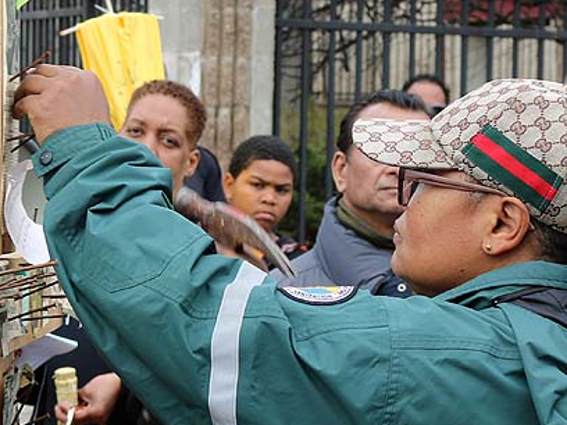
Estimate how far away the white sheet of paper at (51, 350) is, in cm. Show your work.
Endpoints: (19, 367), (73, 339)
Real size ≈ 10.2 cm
Apparent size = √((73 − 19)² + (367 − 339)²) = 61 px
Focal length ≈ 1510 px
Distance = focal length × real size / apparent size = 1510 × 10.2 / 61 = 252.5 cm
